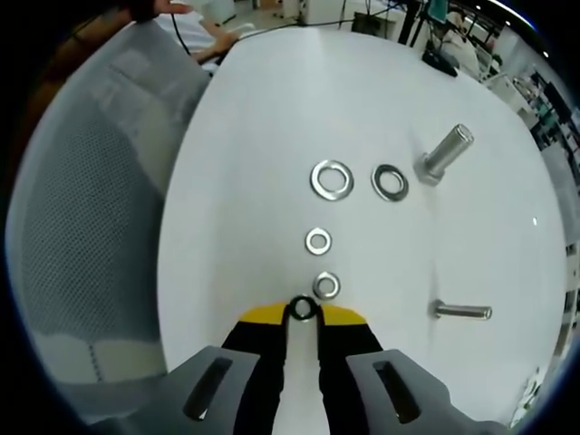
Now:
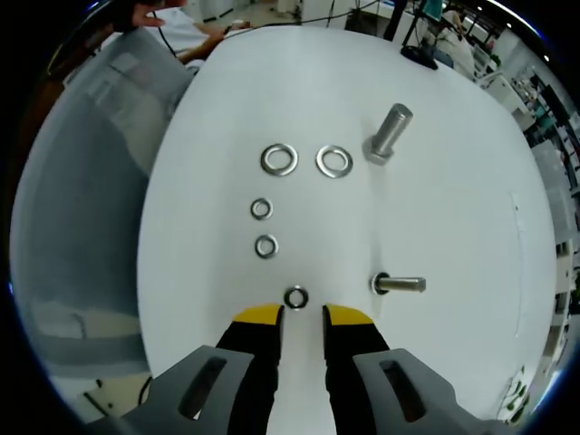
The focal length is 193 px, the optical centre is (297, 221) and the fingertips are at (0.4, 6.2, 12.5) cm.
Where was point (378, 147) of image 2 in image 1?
[432, 167]
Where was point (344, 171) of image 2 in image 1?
[401, 194]
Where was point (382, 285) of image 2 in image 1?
[441, 312]
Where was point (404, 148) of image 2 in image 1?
[453, 168]
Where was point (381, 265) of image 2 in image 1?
[437, 291]
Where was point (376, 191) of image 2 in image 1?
[431, 215]
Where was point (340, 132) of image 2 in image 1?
[389, 151]
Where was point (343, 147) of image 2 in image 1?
[397, 167]
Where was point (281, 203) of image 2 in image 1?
[339, 231]
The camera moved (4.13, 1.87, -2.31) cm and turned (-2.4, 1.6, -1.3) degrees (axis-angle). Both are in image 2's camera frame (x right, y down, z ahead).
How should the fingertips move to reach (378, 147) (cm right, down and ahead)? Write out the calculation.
In image 1: (432, 167)
Lens distortion: too large to triangulate
Estimated depth ≈ 16.1 cm
Right of the camera ≈ 7.7 cm
Down from the camera ≈ -7.0 cm
Offset = (right, down, depth) − fingertips = (7.7, -7.0, 16.1) − (0.4, 6.2, 12.5) = (7.3, -13.2, 3.6) cm
Would closing now pinch that exact spot? no
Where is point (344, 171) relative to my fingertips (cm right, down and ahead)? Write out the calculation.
In image 1: (401, 194)
Lens distortion: too large to triangulate
Estimated depth ≈ 17.0 cm
Right of the camera ≈ 4.4 cm
Down from the camera ≈ -4.6 cm
Offset = (right, down, depth) − fingertips = (4.4, -4.6, 17.0) − (0.4, 6.2, 12.5) = (4.0, -10.8, 4.5) cm
Would closing now pinch that exact spot? no
